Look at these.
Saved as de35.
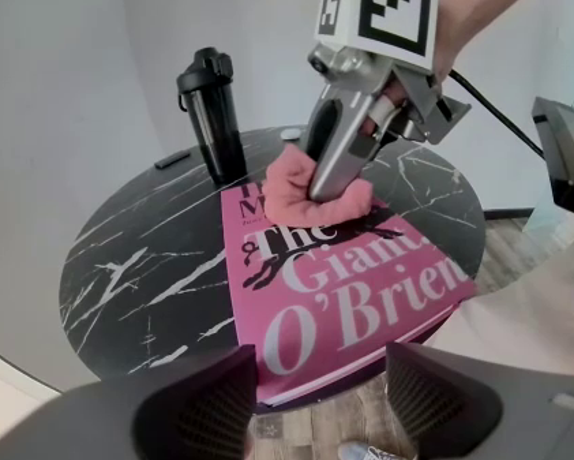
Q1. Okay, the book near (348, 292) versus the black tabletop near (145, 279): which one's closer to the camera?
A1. book

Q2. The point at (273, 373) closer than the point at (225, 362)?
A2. No.

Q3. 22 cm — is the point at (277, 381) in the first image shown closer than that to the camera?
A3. Yes.

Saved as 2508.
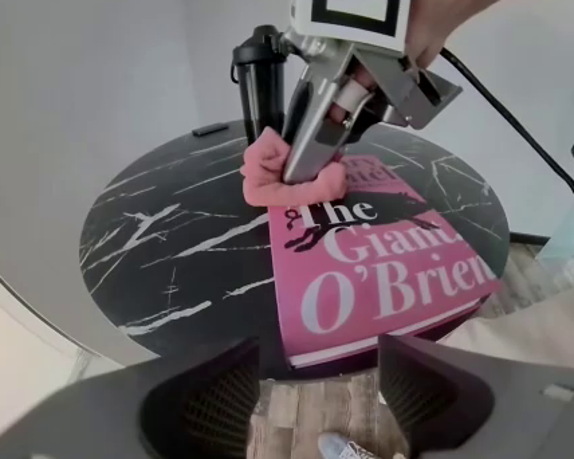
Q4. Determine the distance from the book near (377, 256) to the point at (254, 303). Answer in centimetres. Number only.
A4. 9.6

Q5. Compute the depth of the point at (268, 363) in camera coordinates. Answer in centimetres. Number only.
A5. 11.2

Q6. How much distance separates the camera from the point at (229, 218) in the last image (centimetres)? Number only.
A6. 22.9

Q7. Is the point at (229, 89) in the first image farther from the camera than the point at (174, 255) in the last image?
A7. Yes.

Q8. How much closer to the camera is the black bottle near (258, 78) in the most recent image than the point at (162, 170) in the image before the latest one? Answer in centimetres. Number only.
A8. 24.5

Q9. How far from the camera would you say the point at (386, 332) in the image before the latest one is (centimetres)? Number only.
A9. 9.9

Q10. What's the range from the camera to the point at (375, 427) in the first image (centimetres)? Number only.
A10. 48.9

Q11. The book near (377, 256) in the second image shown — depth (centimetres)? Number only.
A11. 13.1

